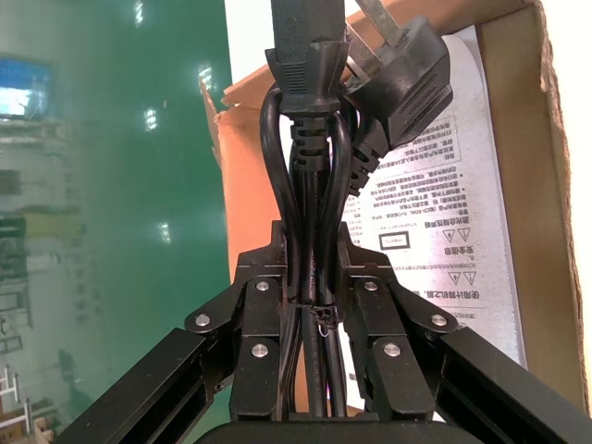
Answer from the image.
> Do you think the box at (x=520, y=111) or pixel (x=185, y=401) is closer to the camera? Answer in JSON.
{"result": "pixel (x=185, y=401)"}
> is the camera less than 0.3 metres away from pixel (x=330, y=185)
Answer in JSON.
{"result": true}
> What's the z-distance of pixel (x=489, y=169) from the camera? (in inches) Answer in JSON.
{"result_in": 7.7}
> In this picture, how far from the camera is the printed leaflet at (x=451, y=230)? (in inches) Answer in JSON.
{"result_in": 8.3}
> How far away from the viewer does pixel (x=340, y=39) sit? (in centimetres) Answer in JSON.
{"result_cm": 11.4}
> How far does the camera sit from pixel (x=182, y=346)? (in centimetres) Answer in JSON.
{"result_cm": 9.6}
